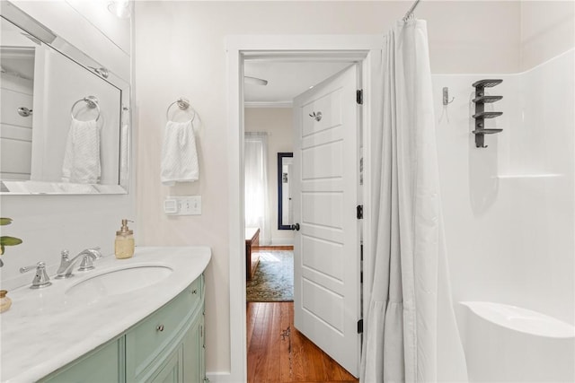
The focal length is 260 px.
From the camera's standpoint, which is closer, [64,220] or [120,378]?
[120,378]

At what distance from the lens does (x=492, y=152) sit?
1.63 m

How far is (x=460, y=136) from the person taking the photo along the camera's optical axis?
1.63 meters

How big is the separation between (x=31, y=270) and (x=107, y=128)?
2.57ft

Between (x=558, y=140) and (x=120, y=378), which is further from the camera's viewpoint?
(x=558, y=140)

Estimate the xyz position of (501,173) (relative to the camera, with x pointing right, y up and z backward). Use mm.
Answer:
(1342, 113, -1636)

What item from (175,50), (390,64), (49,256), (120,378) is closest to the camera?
(120,378)

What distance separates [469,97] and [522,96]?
314 millimetres

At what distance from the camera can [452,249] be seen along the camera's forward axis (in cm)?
164

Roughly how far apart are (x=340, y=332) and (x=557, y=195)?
5.00 feet

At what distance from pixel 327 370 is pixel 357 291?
0.61 meters

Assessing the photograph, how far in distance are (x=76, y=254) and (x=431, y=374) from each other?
1766 mm

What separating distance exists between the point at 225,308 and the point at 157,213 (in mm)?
751

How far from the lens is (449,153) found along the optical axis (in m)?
1.64

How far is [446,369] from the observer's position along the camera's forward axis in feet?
4.30

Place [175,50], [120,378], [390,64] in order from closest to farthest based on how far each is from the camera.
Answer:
1. [120,378]
2. [390,64]
3. [175,50]

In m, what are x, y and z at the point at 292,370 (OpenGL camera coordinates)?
(0.03, -1.26, -1.83)

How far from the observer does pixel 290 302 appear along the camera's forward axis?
2.92 meters

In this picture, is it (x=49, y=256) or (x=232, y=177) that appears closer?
(x=49, y=256)

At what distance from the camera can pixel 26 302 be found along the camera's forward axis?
0.83 m

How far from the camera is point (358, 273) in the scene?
1.75 metres

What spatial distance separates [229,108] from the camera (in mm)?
1643

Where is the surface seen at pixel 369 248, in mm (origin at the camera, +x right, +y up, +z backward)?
(528, -364, -1679)
